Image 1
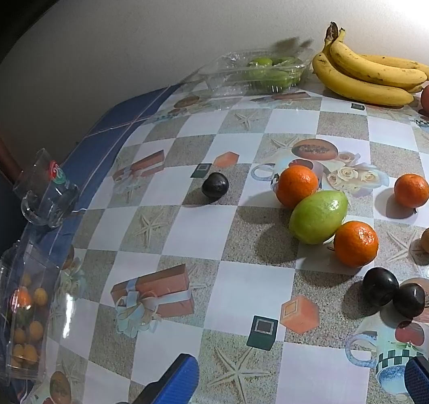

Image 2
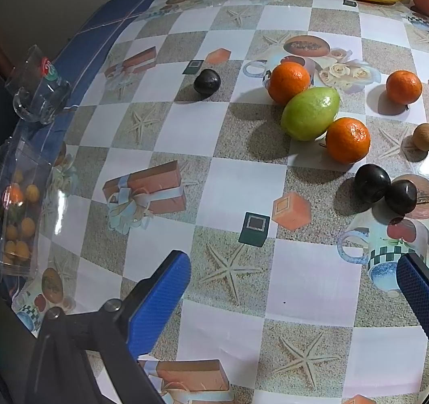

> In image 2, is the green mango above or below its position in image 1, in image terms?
above
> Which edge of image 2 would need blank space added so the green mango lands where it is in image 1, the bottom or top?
top
